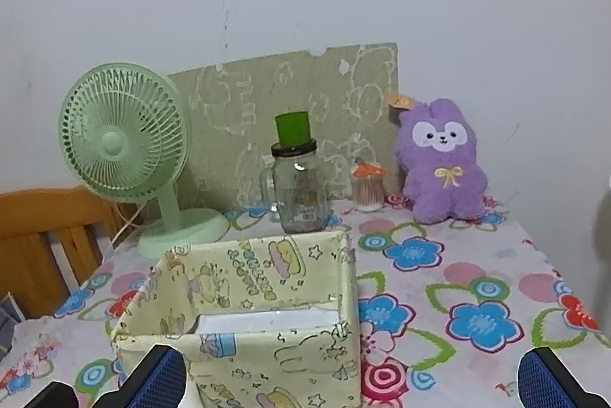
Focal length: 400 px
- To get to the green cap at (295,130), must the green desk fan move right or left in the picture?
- Right.
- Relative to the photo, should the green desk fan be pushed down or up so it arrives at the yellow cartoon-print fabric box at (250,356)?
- Down.
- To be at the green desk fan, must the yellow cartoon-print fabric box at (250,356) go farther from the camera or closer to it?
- Farther.
